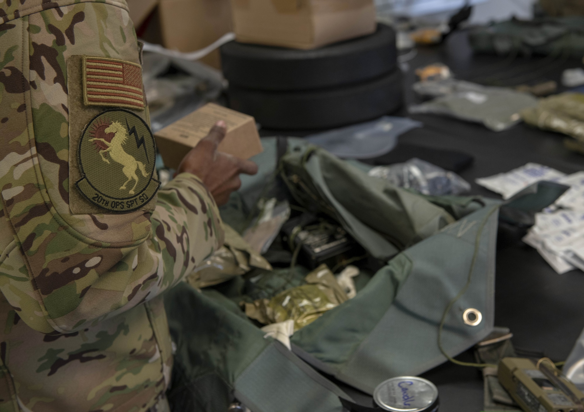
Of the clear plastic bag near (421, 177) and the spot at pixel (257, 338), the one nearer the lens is the spot at pixel (257, 338).
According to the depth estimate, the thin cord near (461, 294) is 0.918 meters from the camera.
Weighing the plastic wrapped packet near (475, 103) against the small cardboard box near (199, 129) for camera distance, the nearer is the small cardboard box.
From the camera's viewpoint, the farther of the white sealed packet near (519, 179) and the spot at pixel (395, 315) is the white sealed packet near (519, 179).
